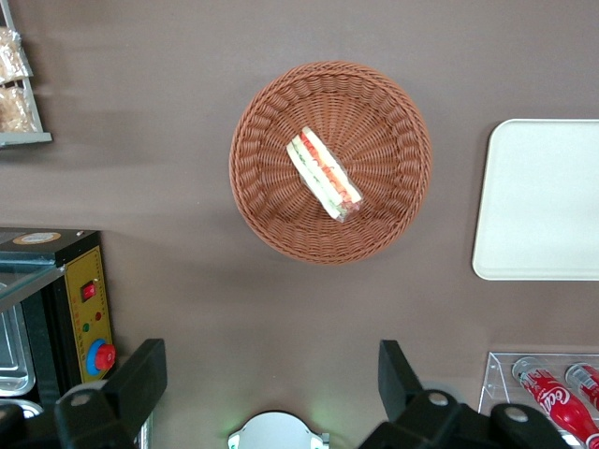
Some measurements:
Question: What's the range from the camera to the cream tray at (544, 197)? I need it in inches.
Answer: Approximately 23.1 in.

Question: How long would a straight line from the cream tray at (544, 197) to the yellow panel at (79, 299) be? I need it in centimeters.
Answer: Approximately 75.4 cm.

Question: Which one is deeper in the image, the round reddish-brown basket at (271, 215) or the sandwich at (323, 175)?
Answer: The round reddish-brown basket.

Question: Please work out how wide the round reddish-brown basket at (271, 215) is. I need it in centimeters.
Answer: Approximately 29.1 cm.

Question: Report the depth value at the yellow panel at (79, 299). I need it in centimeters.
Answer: Approximately 55.3 cm.

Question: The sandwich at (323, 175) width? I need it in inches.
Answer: Approximately 2.1 in.

